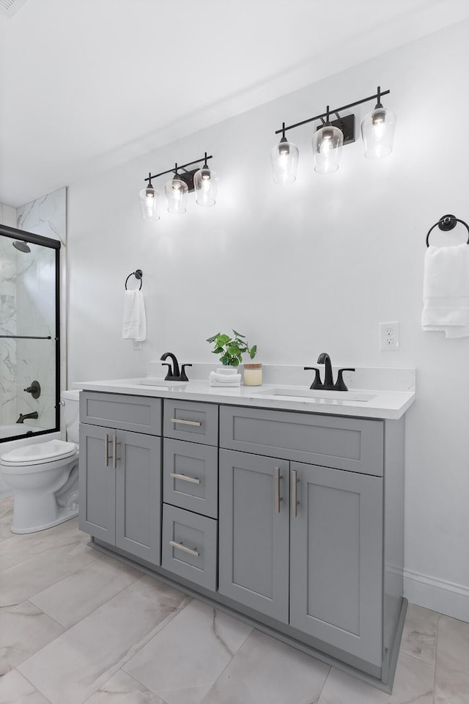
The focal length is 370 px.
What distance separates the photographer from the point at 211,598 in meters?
1.58

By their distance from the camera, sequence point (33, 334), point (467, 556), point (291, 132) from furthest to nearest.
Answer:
point (33, 334) → point (291, 132) → point (467, 556)

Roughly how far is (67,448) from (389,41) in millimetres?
2778

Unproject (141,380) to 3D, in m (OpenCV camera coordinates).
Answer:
(-0.58, 0.18, 2.33)

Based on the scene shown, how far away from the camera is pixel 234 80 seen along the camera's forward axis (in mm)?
1913

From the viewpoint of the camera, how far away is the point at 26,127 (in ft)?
7.76

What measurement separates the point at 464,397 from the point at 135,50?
2146mm

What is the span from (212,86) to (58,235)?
1858 millimetres

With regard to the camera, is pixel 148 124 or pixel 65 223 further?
pixel 65 223

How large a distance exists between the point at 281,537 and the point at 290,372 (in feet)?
2.70

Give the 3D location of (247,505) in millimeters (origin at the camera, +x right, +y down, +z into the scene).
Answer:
(49, 584, 1418)

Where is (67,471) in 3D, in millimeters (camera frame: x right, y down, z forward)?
(-1090, 780, 2428)

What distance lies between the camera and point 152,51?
5.76 ft

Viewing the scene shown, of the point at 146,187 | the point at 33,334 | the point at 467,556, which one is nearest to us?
the point at 467,556

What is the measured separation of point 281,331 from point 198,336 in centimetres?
56

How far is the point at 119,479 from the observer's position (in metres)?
1.83

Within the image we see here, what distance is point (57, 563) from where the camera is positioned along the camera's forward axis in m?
1.89

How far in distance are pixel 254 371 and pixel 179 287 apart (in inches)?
31.8

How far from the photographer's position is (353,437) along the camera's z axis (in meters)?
1.21

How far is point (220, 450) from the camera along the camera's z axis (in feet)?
4.89

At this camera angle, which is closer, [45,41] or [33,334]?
[45,41]

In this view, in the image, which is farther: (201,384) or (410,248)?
(201,384)

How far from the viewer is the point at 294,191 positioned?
1930 millimetres
